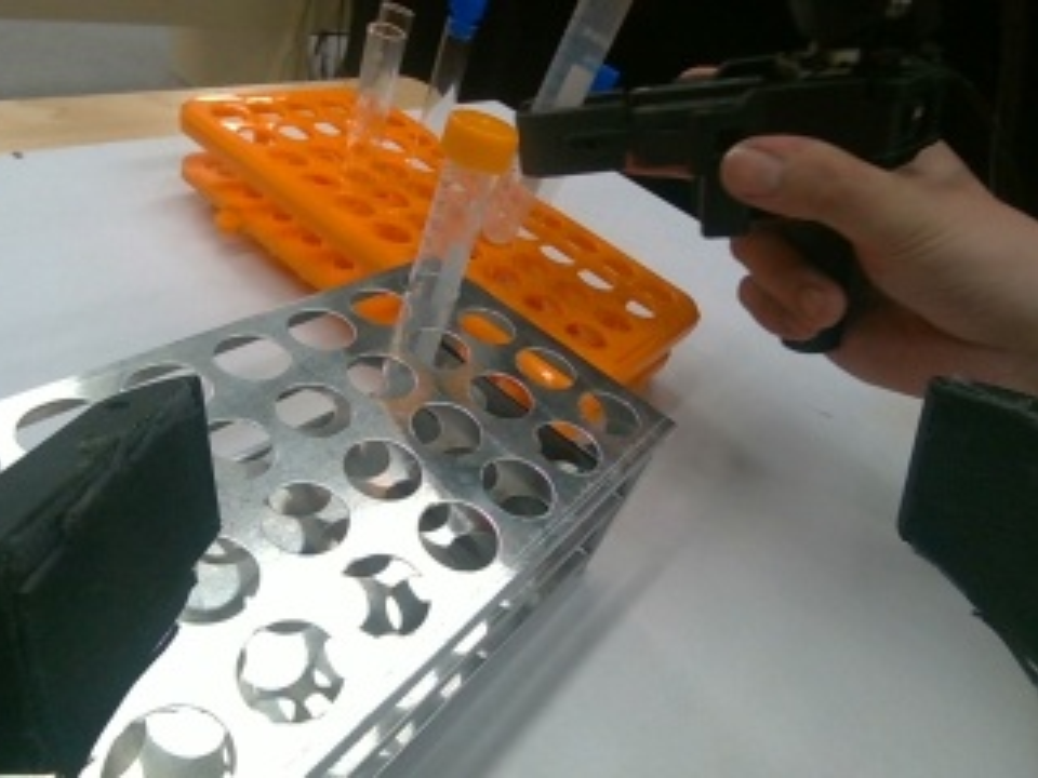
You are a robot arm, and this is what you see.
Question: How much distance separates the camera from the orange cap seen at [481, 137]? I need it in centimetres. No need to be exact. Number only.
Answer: 19

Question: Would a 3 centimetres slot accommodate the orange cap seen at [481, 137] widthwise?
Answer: yes

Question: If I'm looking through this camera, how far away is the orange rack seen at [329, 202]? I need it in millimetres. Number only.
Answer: 298

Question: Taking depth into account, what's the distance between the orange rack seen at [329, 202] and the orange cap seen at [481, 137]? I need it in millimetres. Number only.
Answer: 125

